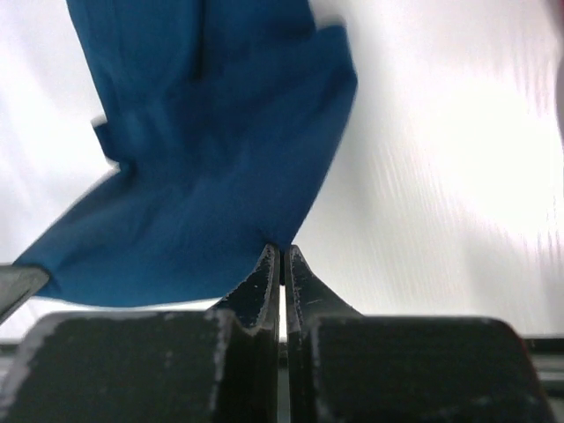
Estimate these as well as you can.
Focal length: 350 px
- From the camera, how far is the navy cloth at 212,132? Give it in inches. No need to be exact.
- 11 inches, roughly.
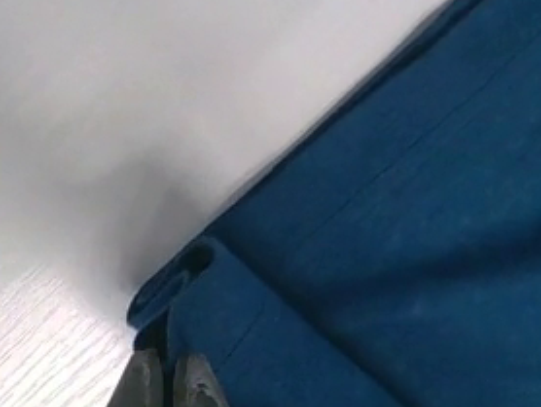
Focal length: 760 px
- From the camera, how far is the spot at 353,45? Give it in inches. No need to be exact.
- 8 inches, roughly.
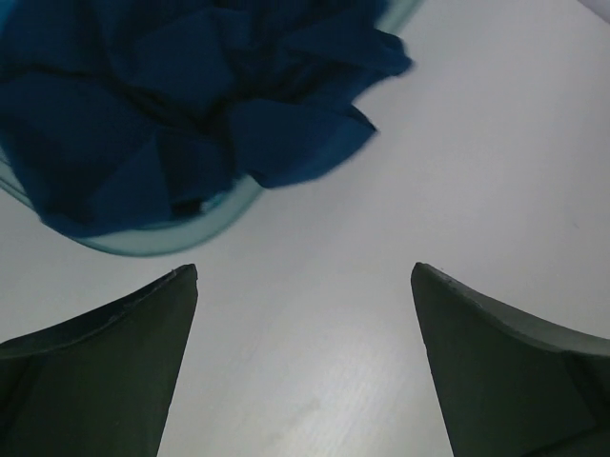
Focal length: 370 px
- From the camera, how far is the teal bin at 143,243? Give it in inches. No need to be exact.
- 9 inches, roughly.
